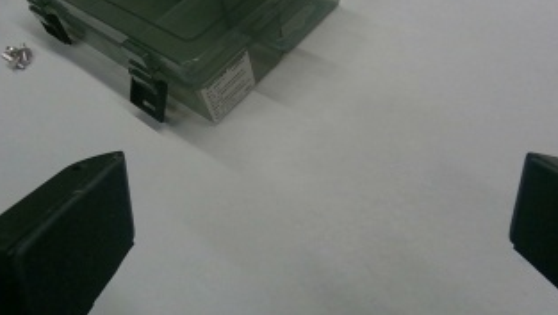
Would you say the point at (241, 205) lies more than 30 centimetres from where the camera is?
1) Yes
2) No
2
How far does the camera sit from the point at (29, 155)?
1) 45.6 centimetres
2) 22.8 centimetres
2
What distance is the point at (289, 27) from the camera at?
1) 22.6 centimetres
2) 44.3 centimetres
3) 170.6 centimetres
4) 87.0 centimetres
1
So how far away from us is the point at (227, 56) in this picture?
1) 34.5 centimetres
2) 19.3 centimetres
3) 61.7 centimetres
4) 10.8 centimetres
2
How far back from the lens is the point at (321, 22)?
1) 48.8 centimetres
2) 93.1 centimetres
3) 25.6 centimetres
3
